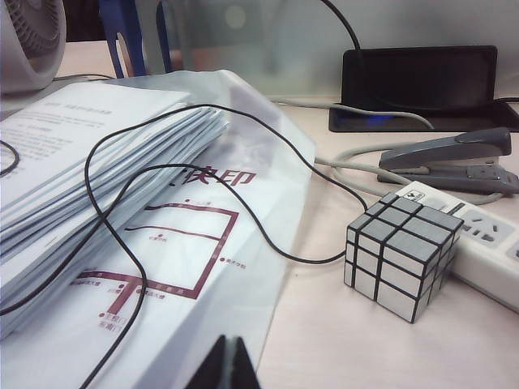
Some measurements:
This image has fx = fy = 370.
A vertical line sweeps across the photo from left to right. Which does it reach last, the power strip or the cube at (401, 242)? The power strip
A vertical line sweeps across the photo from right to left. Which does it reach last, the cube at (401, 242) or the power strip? The cube
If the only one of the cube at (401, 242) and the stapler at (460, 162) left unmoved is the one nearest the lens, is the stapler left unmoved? No
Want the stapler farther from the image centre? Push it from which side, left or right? Left
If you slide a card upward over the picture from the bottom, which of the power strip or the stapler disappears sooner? The power strip
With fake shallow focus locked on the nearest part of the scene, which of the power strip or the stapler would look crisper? The power strip
